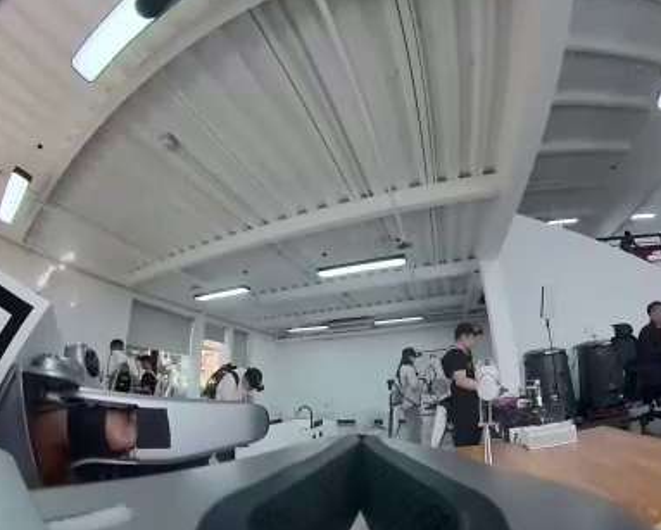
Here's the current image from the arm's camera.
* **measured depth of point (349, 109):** 183 cm.
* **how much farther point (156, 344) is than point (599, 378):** 216 cm.
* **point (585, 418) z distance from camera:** 214 cm.
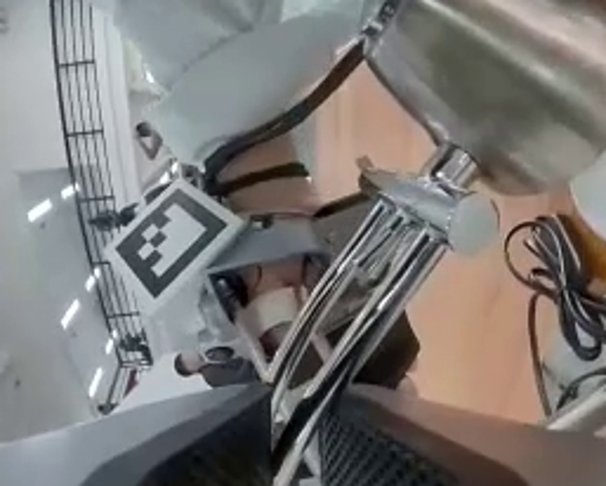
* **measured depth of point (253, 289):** 18 cm.
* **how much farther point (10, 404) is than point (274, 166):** 576 cm.
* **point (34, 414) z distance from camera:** 660 cm.
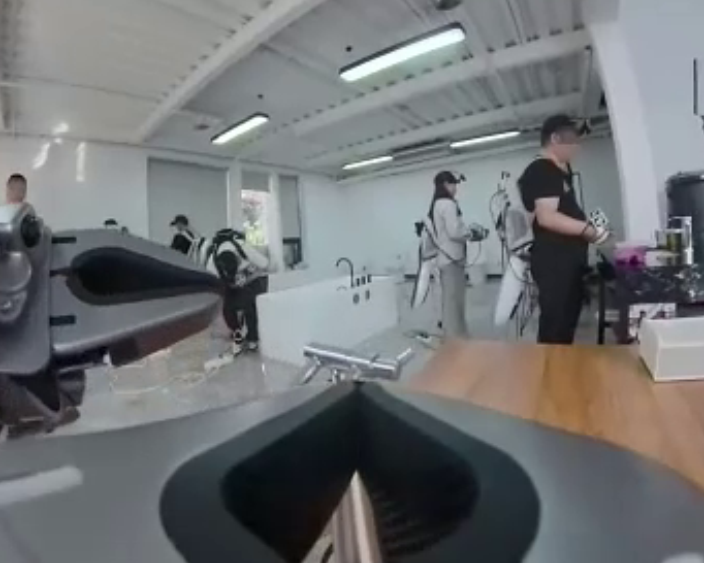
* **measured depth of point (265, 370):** 283 cm.
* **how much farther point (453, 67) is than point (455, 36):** 100 cm.
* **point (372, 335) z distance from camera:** 344 cm.
